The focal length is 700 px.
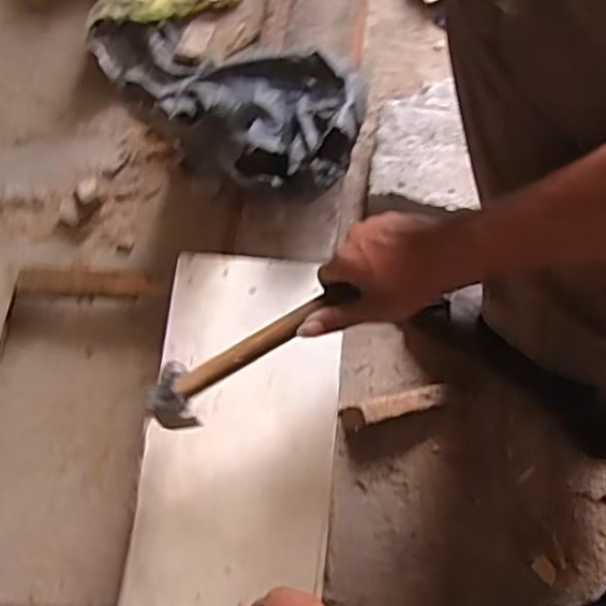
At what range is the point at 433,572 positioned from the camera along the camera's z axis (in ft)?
2.21

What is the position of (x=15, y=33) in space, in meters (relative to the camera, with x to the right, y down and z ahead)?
(-0.346, -0.329, 0.844)

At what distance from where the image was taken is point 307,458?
647mm

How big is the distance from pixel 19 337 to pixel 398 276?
446mm

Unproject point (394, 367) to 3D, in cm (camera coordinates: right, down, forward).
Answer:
(9.5, 6.3, 72.5)

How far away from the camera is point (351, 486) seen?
70.0 cm

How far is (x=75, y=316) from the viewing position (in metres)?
0.77

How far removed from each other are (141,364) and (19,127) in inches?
12.54

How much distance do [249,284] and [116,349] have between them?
16.9cm

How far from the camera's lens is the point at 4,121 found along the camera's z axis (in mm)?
824

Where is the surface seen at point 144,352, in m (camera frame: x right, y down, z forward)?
(-0.164, 0.048, 0.759)

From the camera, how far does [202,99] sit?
68.0 centimetres

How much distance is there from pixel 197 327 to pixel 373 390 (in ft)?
0.61

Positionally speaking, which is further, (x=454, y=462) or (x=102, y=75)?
(x=102, y=75)

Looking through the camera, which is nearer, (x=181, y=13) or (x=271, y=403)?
(x=271, y=403)

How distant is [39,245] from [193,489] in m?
0.33

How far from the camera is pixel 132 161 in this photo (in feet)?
2.58

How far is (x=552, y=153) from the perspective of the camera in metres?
0.47

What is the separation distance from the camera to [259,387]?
684 millimetres

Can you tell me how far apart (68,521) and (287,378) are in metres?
0.26
